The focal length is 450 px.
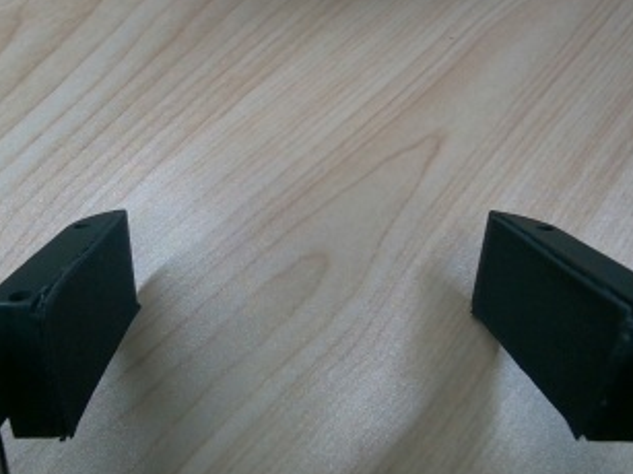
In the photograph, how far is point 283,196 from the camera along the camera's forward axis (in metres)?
0.115

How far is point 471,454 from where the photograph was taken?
0.304ft

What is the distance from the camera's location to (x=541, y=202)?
0.121 metres

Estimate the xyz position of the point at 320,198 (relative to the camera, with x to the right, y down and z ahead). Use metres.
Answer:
(0.001, -0.010, 0.115)

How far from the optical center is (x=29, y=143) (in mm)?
114

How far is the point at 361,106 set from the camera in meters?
0.130

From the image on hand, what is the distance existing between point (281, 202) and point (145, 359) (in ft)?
0.162

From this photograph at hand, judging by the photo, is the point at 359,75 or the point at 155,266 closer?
the point at 155,266

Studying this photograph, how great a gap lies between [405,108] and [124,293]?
9.2 centimetres

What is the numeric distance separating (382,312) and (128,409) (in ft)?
0.192

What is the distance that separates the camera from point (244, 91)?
129 mm

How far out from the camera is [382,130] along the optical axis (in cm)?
12.7

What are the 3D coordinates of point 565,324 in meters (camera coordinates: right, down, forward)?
(0.038, 0.013, 0.073)

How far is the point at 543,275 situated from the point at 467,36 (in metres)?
0.099

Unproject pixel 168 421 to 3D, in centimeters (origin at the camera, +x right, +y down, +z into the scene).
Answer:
(-3.0, 3.8, 8.9)

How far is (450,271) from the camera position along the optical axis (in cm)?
11.0

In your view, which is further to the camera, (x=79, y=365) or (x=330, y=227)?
(x=330, y=227)

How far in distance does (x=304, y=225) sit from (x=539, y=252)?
52 mm

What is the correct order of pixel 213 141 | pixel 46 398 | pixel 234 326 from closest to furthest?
pixel 46 398 → pixel 234 326 → pixel 213 141

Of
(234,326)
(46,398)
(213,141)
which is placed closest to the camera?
(46,398)

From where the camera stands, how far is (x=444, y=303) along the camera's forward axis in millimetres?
106

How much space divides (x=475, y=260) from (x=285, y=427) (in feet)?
0.194
